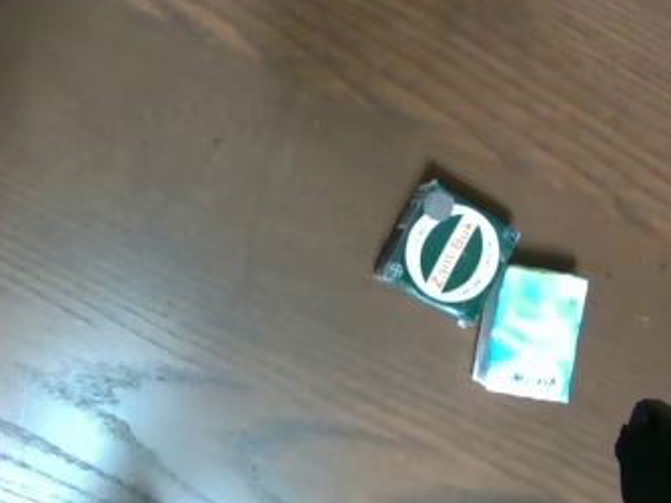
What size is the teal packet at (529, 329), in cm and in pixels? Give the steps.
Real size ≈ 7.4 cm
Edge pixels: (519, 396), (540, 269)
Apparent size = sqrt((540 - 519)^2 + (396 - 269)^2) = 129 px
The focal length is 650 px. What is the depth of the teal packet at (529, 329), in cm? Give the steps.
Distance = focal length * real size / apparent size = 650 * 7.4 / 129 = 37.3 cm
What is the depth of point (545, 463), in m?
0.41
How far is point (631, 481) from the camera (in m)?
0.09
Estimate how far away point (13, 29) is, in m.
0.37
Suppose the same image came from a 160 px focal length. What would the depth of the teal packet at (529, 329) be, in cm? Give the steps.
Distance = focal length * real size / apparent size = 160 * 7.4 / 129 = 9.2 cm
